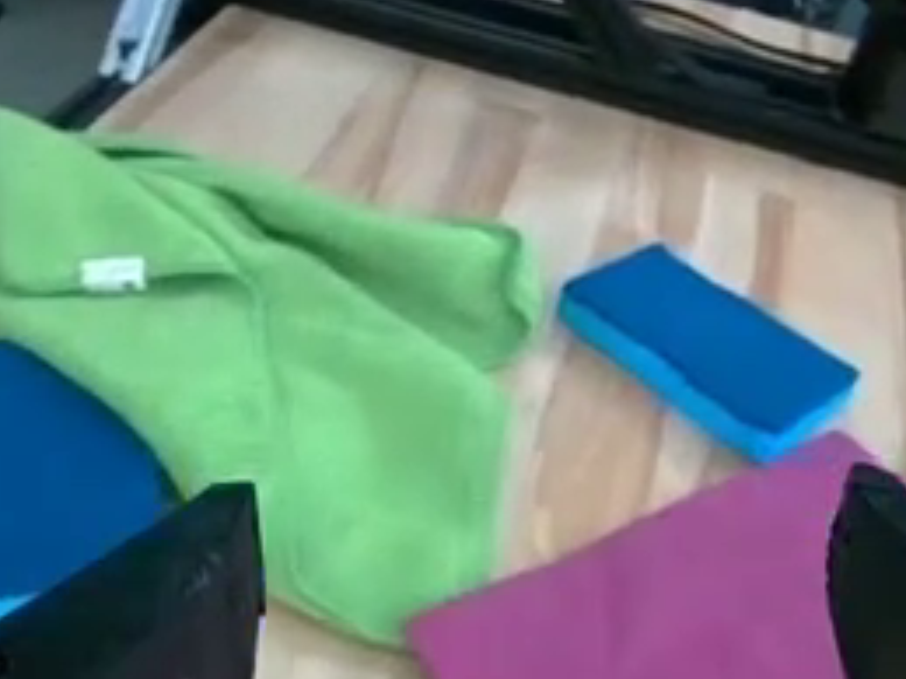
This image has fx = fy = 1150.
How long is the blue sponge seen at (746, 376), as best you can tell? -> 10.8 cm
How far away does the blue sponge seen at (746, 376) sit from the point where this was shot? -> 42.6 cm
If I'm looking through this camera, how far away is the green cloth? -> 39.7 cm
